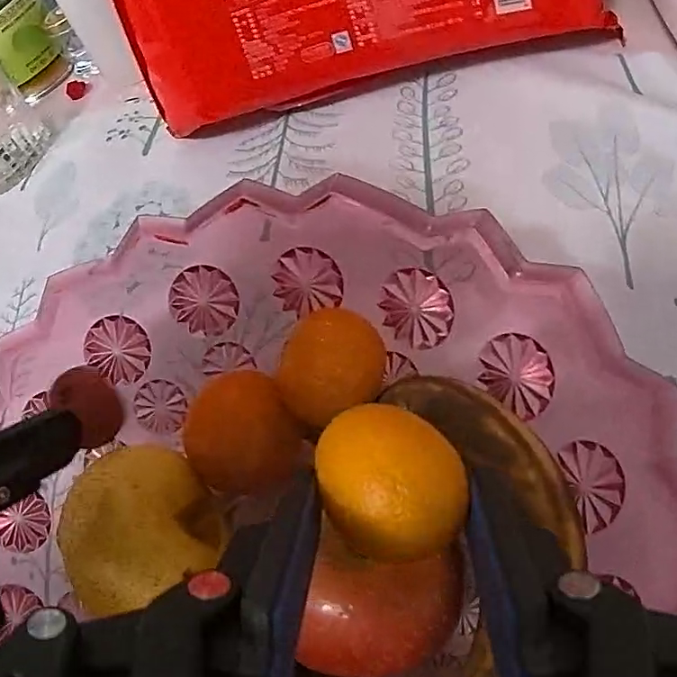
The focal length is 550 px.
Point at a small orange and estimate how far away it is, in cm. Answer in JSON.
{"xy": [241, 434], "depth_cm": 17.8}
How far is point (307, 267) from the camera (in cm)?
20.2
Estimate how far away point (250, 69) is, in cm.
26.8
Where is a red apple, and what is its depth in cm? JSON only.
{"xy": [376, 621], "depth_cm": 13.8}
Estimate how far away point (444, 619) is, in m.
0.14
